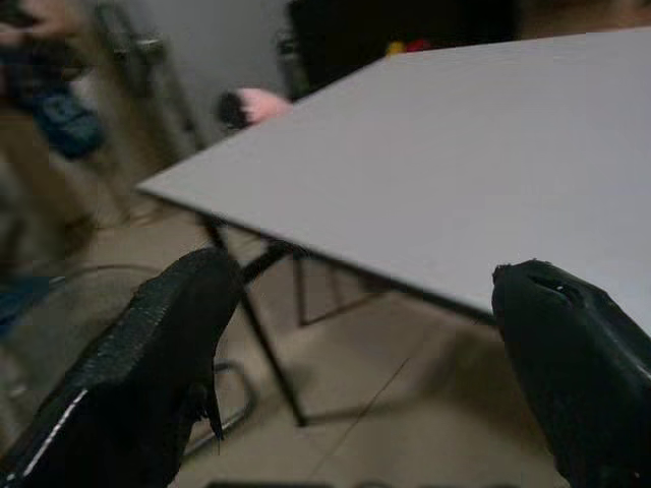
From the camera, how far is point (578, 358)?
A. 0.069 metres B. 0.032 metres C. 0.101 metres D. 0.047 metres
A
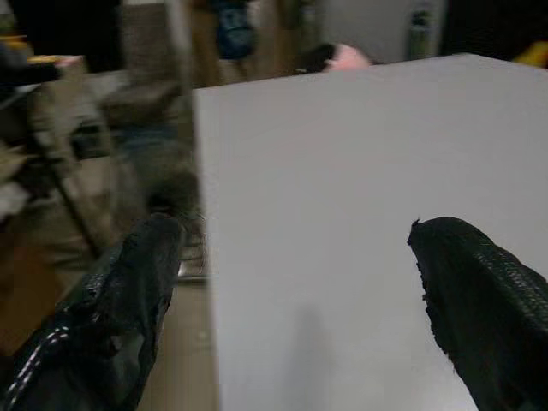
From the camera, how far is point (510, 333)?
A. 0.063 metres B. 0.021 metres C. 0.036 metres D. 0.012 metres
A
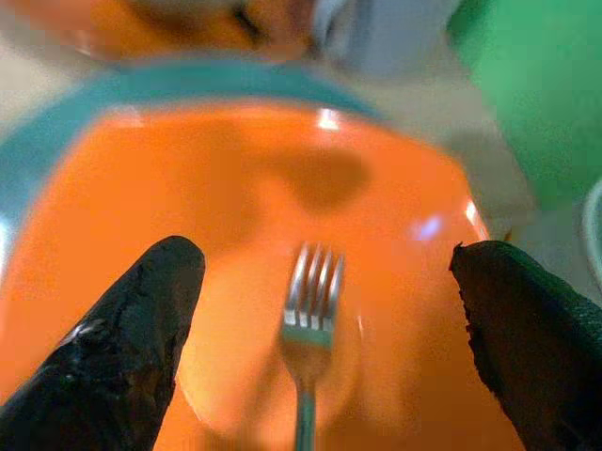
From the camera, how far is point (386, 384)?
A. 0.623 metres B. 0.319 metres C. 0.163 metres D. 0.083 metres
C
